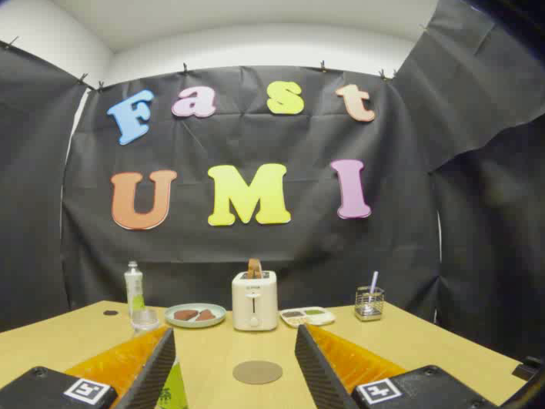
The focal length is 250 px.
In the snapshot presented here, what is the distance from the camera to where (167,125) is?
1088 millimetres

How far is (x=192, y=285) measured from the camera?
2.965 feet

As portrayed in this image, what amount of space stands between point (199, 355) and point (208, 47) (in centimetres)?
184.5

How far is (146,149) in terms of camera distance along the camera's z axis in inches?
41.31

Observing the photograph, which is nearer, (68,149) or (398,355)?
(398,355)

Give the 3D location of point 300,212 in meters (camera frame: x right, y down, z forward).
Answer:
(0.115, 0.038, 1.011)

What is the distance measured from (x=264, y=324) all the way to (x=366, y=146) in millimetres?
964

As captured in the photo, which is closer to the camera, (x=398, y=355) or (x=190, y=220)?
(x=398, y=355)

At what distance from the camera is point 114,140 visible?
1.036m

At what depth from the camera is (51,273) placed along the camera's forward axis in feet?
2.385

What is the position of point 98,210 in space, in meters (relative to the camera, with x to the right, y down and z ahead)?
(-0.783, 0.010, 0.930)

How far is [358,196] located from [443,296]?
2.316 ft

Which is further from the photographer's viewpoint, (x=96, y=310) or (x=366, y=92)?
(x=366, y=92)

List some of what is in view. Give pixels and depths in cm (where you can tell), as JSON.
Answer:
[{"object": "plate", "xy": [195, 313], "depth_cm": 69.7}, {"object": "round brown coaster", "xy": [256, 371], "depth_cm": 35.9}, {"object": "clear cup", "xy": [144, 320]}, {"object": "wooden table", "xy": [433, 350]}, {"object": "small tray", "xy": [306, 316], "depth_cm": 66.0}, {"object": "wire holder", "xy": [369, 303]}]

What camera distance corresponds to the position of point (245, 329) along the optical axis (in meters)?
0.575

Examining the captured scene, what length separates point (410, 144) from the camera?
1.097m

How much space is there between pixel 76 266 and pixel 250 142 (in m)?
1.048

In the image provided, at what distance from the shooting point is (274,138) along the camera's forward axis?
42.96 inches
